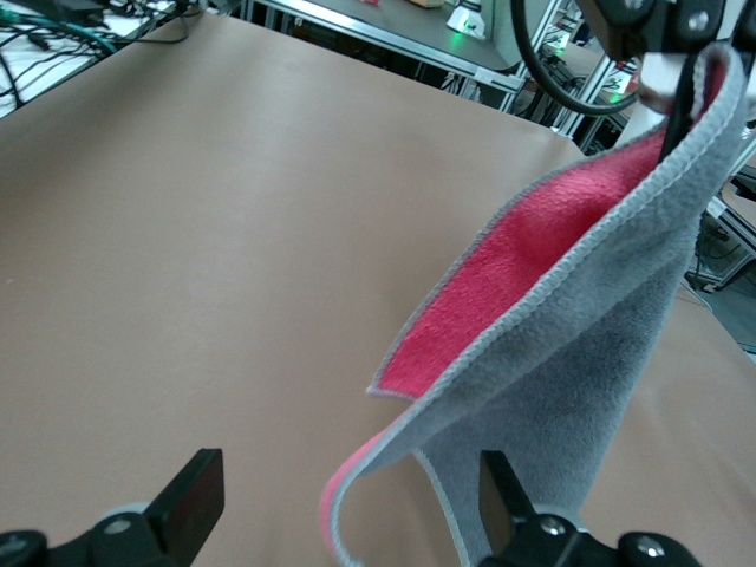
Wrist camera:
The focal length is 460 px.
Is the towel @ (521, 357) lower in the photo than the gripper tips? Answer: No.
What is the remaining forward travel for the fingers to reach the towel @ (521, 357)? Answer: About 36 millimetres.
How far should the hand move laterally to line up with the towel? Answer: Right 70 millimetres.
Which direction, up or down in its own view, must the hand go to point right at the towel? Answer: Up.
